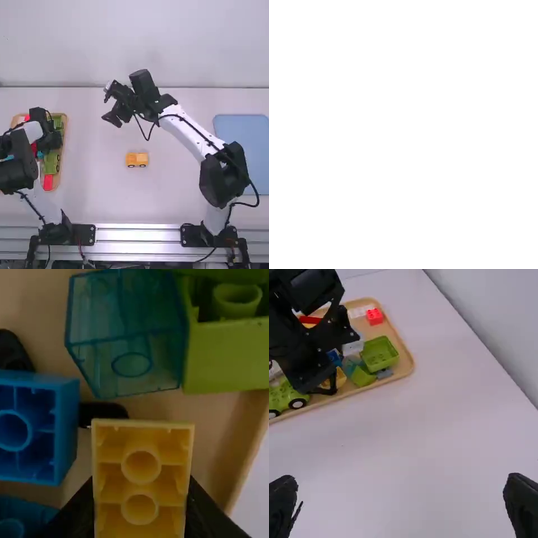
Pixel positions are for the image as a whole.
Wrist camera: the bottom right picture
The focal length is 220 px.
Could you work out how far sideways the hand has to go to line up with the green car at pixel (276, 399)?
[1] 21.6 centimetres to the left
[2] 21.6 centimetres to the right
Answer:
1
What is the depth value of the green car at pixel (276, 399)?
[1] 38.0 centimetres
[2] 17.6 centimetres
Answer:
1
